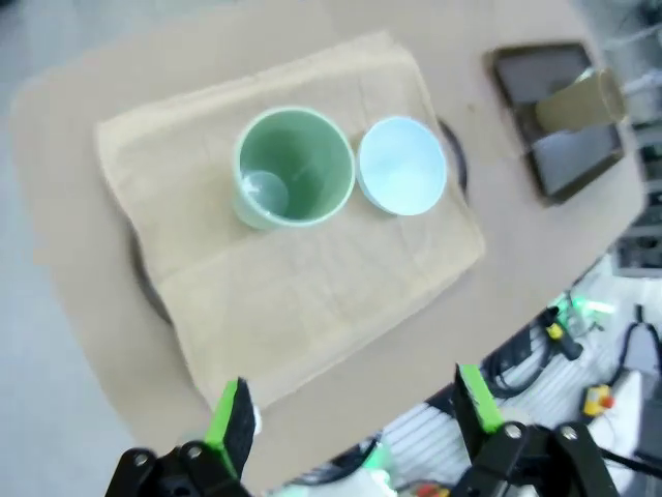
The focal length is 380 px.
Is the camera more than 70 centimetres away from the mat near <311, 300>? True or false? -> false
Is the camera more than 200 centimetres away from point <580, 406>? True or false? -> false
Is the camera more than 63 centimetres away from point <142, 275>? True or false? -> false
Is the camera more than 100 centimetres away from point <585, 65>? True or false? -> false
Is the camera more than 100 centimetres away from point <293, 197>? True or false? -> false
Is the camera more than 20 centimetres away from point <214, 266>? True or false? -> true
